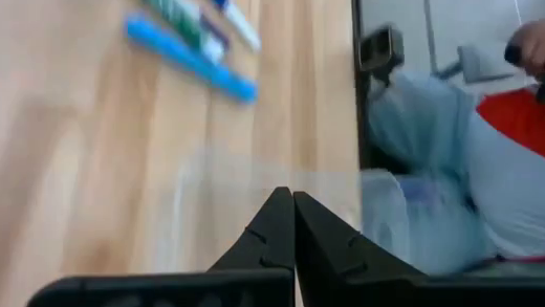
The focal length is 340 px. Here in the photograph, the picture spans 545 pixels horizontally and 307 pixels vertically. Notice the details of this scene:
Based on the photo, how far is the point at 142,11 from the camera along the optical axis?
273 millimetres

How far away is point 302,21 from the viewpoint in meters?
0.38

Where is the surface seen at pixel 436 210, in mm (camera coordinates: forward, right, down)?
(719, 343, 118)

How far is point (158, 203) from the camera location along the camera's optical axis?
0.25 m

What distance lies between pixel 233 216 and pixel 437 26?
261.0 cm

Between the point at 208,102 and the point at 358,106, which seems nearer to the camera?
the point at 208,102

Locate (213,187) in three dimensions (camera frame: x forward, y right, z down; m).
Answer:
(0.277, -0.049, 0.027)

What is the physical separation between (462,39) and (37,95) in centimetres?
297.8

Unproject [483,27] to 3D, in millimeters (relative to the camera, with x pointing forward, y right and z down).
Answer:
(2860, 1784, -1064)

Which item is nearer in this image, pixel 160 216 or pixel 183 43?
pixel 160 216

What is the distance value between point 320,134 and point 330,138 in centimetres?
1.4

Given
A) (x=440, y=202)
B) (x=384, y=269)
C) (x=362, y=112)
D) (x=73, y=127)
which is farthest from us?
(x=440, y=202)

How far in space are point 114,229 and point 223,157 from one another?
3.99 inches

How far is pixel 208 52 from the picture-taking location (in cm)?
28.6

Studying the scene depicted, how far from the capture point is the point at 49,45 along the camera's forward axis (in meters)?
0.23

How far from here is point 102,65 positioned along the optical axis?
0.809 feet

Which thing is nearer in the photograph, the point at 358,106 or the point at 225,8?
the point at 225,8

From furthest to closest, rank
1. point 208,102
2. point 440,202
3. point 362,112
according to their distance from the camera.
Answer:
point 440,202 > point 362,112 > point 208,102

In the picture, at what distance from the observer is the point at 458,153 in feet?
2.49

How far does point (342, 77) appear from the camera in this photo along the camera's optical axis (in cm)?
39.9

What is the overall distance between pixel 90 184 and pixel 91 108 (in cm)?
5.5

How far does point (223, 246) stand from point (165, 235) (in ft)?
0.16

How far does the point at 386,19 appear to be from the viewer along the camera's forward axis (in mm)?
2037
